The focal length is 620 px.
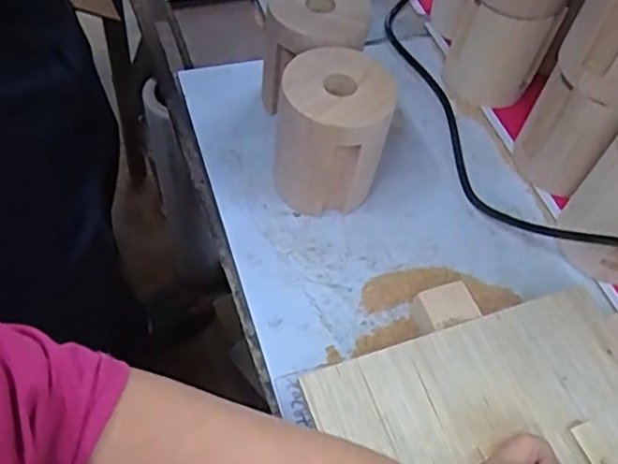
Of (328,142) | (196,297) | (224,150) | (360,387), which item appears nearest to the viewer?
(360,387)

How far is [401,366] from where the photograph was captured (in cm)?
38.8

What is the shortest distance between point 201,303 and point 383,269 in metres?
0.743

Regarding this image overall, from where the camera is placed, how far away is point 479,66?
21.48 inches

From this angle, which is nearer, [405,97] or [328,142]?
[328,142]

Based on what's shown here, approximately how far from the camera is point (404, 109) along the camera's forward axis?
567 mm

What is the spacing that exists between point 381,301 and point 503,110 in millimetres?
247

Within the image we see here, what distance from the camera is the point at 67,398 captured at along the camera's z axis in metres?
0.267

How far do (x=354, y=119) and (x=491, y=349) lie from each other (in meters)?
0.173

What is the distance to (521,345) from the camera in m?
0.402

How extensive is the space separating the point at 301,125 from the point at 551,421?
0.241 meters

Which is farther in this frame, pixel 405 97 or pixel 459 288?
pixel 405 97

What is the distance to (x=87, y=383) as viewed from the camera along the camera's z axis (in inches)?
10.75

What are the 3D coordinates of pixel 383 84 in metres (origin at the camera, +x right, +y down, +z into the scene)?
(0.051, -0.101, 0.428)

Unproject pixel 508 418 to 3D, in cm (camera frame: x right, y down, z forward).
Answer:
(12.0, 11.2, 37.3)

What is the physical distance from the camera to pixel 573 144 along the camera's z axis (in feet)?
1.576

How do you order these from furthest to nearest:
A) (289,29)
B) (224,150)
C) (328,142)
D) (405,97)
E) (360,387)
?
(405,97), (224,150), (289,29), (328,142), (360,387)

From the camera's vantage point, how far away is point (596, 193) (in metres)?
0.442

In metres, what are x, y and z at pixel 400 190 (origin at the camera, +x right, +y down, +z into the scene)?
(0.074, -0.034, 0.507)

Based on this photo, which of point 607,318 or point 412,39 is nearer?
point 607,318

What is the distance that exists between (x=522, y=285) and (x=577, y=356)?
81 mm

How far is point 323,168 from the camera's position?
0.442 m

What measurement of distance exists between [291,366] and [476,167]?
0.241 metres
